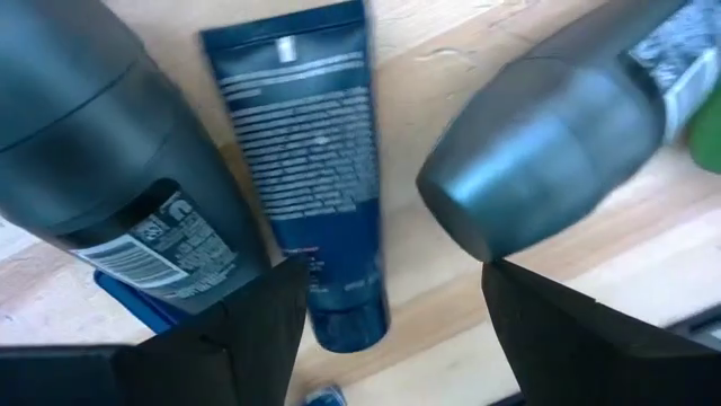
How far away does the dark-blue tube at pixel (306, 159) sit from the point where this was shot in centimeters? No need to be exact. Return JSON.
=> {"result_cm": 10}
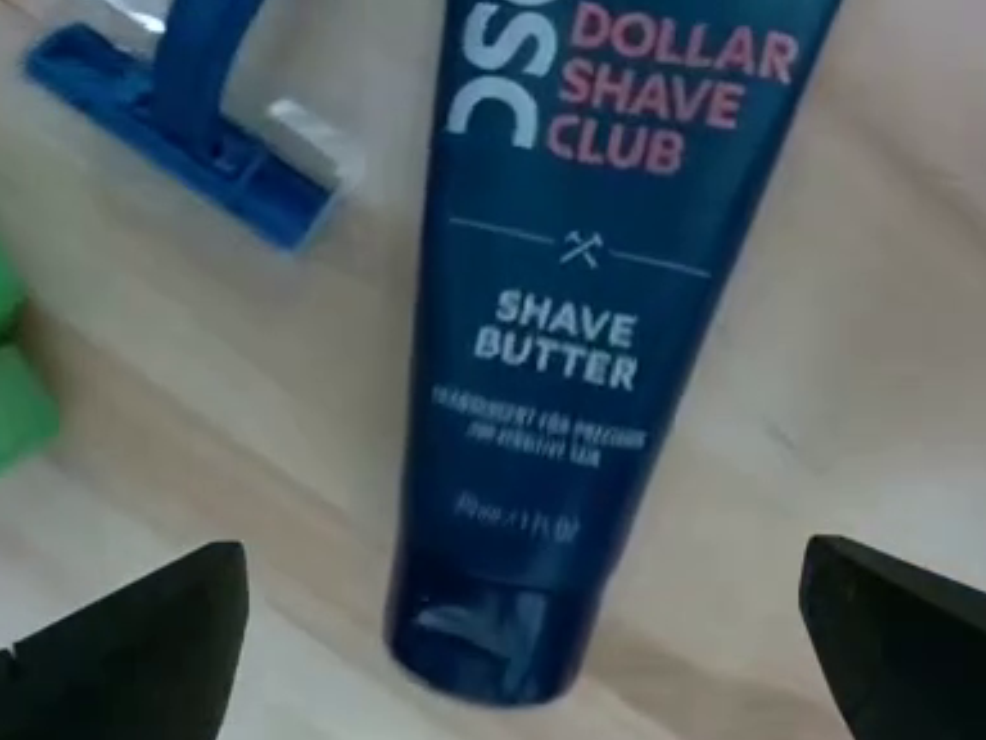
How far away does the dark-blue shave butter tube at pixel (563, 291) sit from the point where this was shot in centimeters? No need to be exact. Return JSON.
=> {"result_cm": 9}
